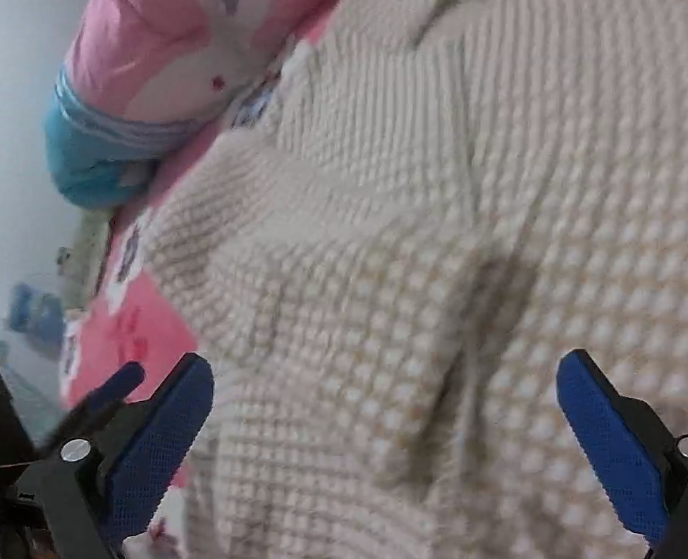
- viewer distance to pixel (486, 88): 21.3 centimeters.
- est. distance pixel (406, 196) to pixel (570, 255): 10.0 centimeters.
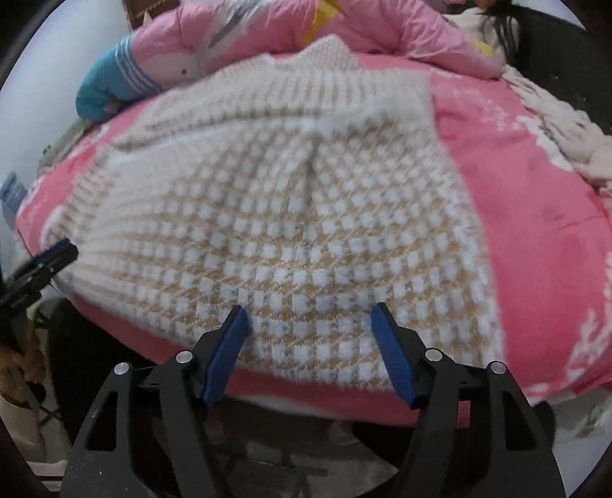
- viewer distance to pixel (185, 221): 11.7 centimeters.
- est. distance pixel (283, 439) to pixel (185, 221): 61.7 centimeters.
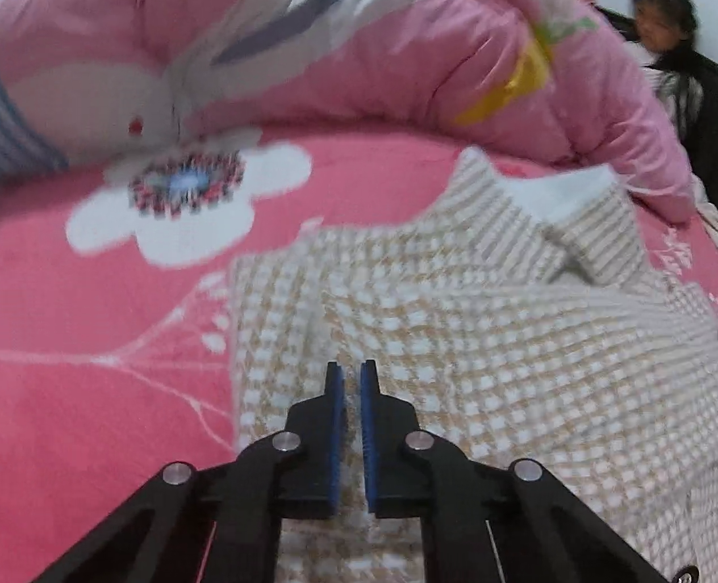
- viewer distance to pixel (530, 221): 26.6 centimeters.
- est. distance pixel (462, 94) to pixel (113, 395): 44.2 centimeters.
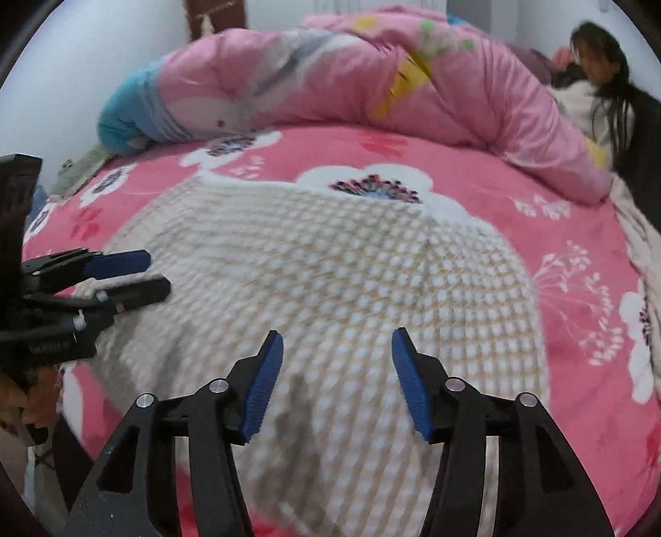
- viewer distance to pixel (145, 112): 48.9 centimeters.
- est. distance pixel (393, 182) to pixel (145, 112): 71.0 centimeters.
